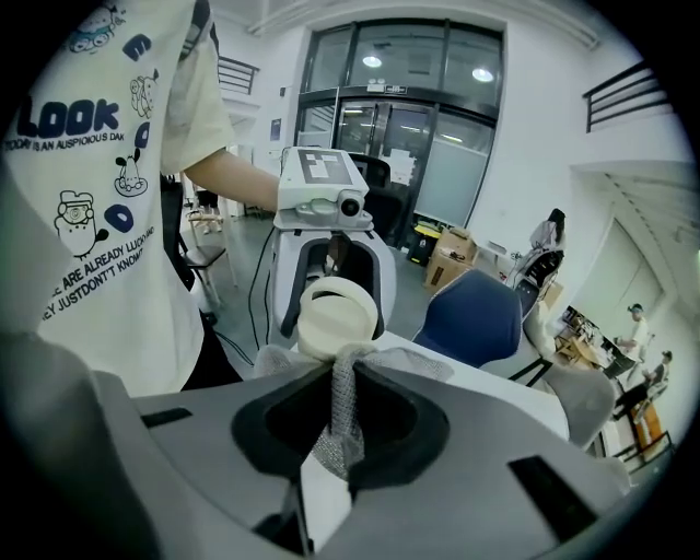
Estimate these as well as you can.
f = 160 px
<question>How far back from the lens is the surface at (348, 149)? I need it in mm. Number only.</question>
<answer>2416</answer>
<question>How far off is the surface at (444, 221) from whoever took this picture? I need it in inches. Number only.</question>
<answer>91.4</answer>
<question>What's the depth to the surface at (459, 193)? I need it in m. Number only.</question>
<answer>2.020</answer>
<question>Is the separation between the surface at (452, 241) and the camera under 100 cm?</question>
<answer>no</answer>
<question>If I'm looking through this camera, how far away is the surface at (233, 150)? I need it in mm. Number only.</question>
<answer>2525</answer>
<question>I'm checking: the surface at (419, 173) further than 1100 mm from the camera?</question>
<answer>yes</answer>
